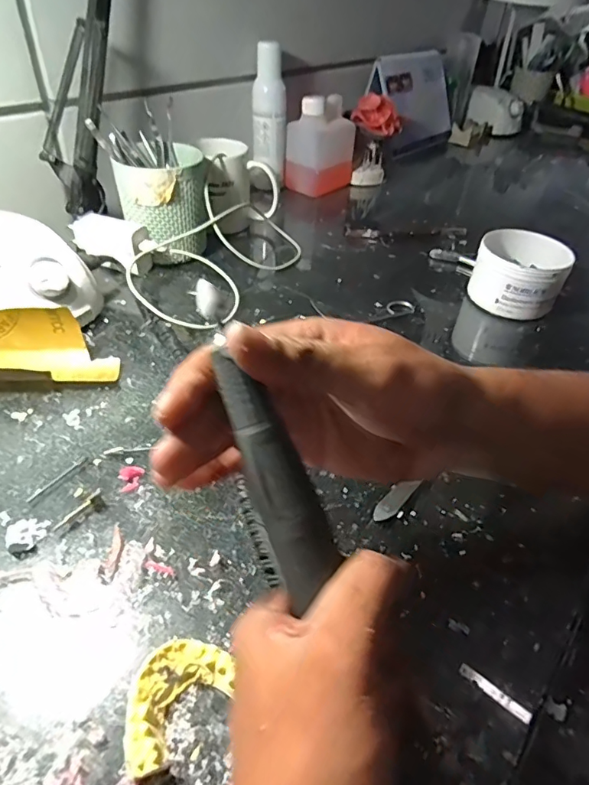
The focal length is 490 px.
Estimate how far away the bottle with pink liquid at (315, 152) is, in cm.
74.7
